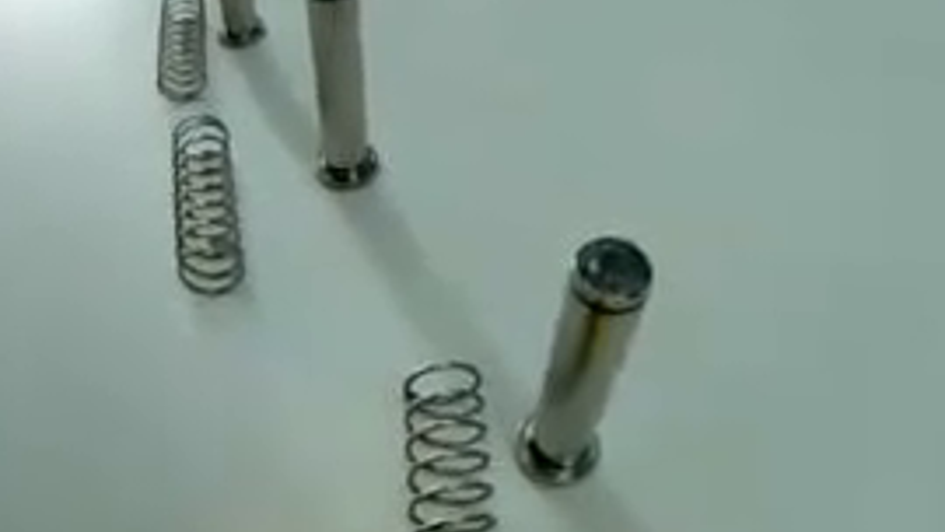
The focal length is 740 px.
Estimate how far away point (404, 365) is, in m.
0.154
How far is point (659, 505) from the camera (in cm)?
13.3
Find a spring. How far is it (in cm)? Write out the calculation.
Pixel: (442, 400)
Edge pixels: (407, 504), (491, 497)
Size in pixels = √((491 - 407)² + (504 - 497)²) = 84 px
Actual size ≈ 1.6 cm
Depth = focal length · actual size / size in pixels = 740 · 1.6 / 84 = 14.1 cm
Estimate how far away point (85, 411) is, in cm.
14.1
